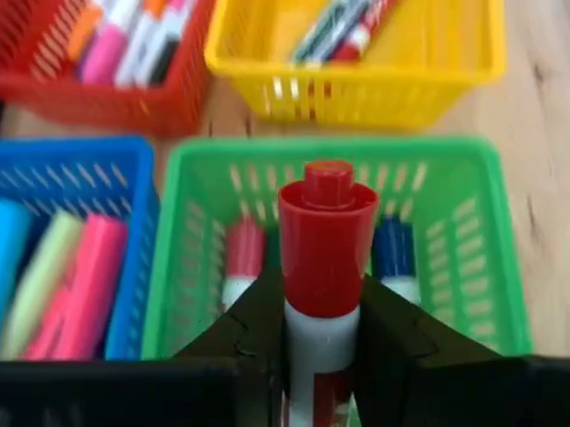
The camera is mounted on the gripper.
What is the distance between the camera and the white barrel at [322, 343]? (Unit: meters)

0.072 meters.

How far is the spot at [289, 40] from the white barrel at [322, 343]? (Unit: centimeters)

Roughly 19.3 centimeters in a straight line.

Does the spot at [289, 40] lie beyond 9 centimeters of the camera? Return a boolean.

True

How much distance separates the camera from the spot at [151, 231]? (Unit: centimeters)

I'd say 13.6 centimeters.

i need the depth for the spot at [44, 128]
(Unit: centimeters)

It's roughly 21.6 centimeters from the lens.

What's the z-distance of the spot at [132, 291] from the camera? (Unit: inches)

Around 4.9 inches.

